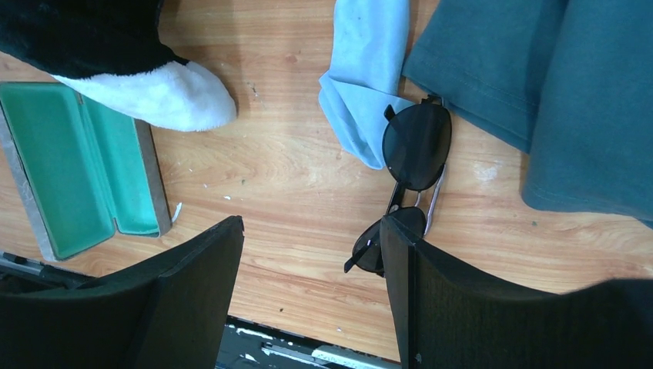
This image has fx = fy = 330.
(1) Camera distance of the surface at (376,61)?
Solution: 22.4 centimetres, roughly.
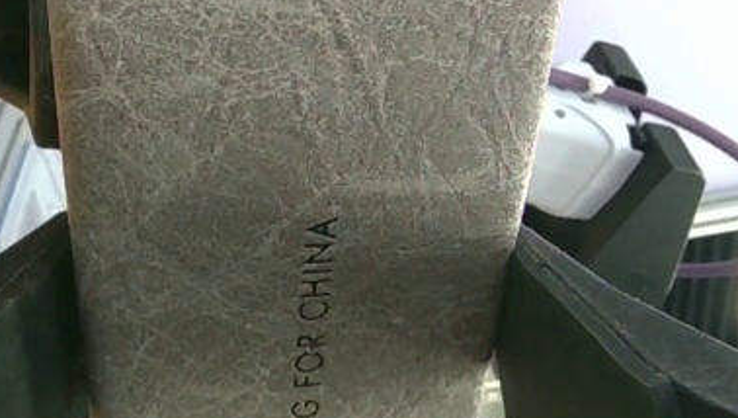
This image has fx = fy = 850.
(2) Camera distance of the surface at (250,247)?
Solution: 11.4 centimetres, roughly.
